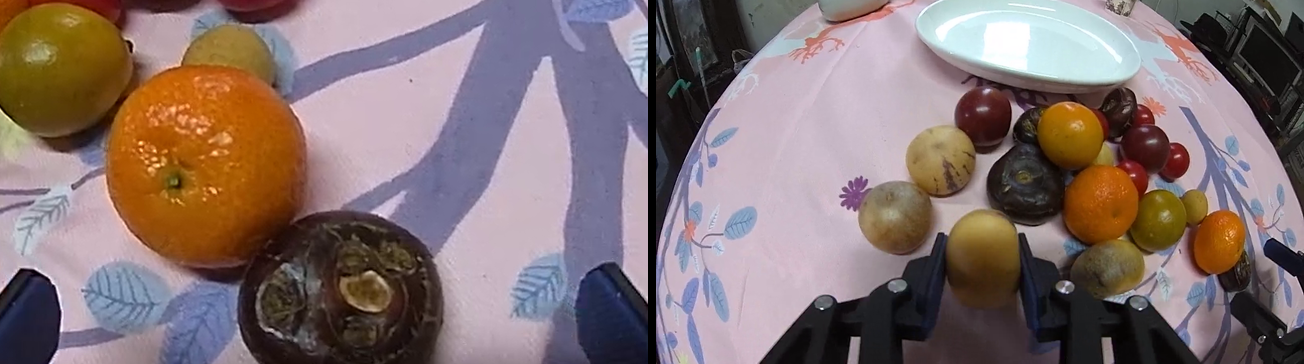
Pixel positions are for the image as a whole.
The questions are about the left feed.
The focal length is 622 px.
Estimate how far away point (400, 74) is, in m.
0.180
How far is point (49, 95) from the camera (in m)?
0.158
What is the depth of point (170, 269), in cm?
15.0
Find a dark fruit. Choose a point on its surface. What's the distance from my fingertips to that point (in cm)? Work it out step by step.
Where the fingertips would meet: at (326, 267), depth ≈ 12.9 cm
Dark fruit: at (342, 311), depth ≈ 11.8 cm
Forward = object depth - fingertip depth = 11.8 - 12.9 = -1.1 cm
Right of the fingertips ≈ 0.3 cm
Down from the fingertips ≈ 0.6 cm
Straight-line distance = √(forward² + right² + down²) = √((-1.1)² + 0.3² + 0.6²) = 1.3 cm
